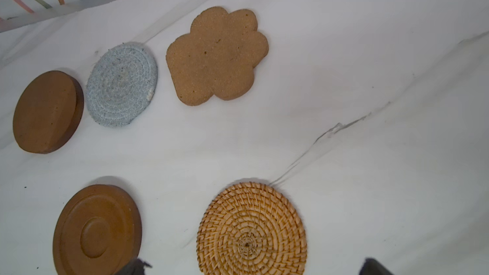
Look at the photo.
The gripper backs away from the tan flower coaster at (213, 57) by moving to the right.
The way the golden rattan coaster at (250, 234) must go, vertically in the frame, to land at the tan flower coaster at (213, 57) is up.
